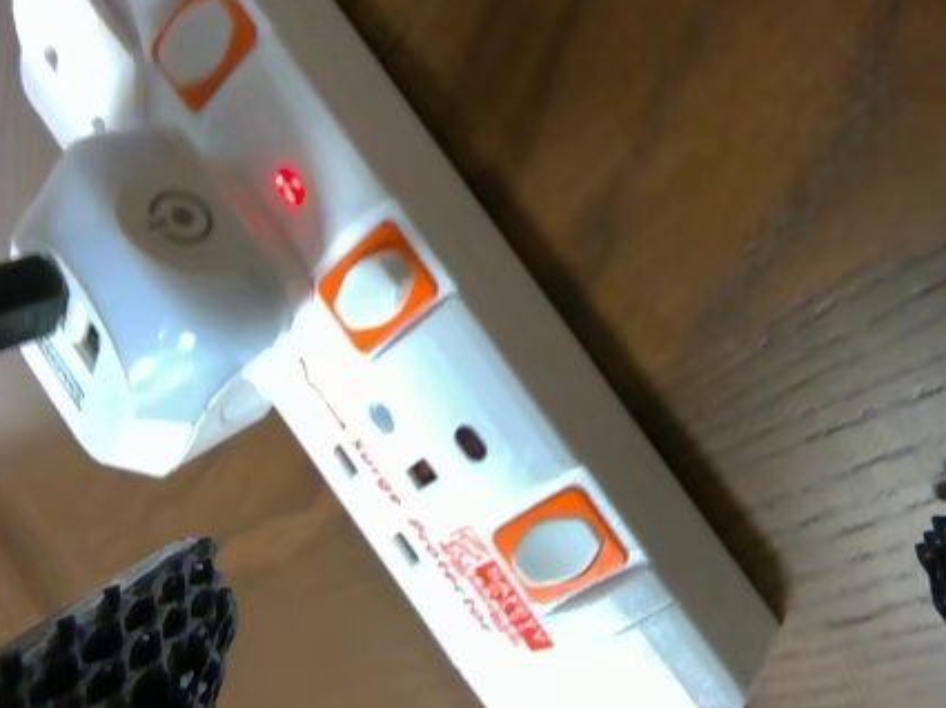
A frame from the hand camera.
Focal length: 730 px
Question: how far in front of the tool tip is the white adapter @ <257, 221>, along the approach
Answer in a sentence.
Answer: The gripper's remaining advance to be level with the white adapter @ <257, 221> is 4.3 centimeters.

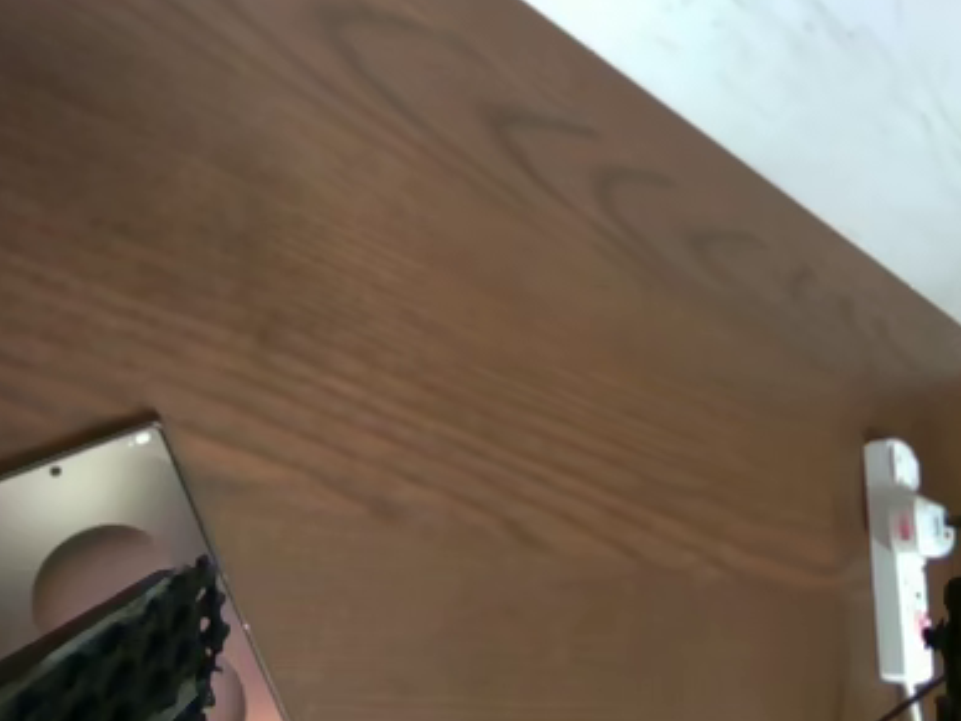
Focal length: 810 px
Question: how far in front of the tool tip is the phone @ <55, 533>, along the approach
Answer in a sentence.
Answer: The gripper's remaining advance to be level with the phone @ <55, 533> is 15.7 centimeters.

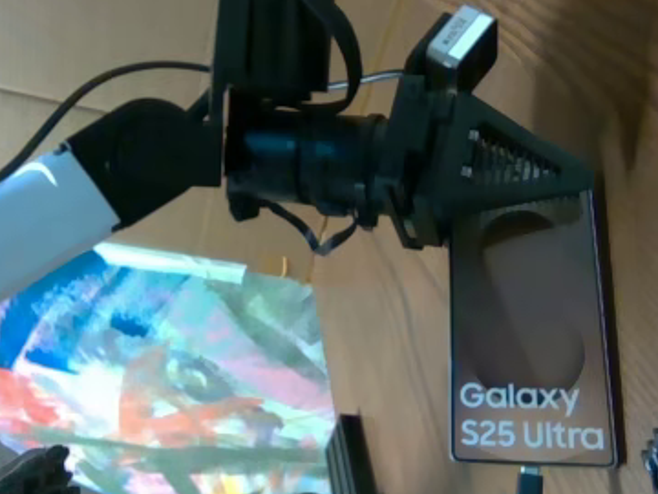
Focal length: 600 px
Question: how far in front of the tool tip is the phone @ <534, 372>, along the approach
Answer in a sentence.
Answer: The gripper's remaining advance to be level with the phone @ <534, 372> is 17.7 centimeters.

